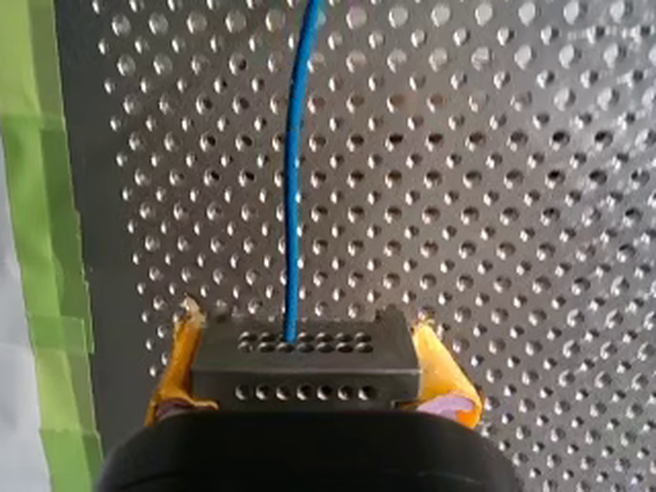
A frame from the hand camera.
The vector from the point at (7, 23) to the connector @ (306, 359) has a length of 30cm.
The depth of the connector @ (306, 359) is 11cm.
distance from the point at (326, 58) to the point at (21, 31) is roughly 16cm
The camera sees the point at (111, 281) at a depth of 37cm.
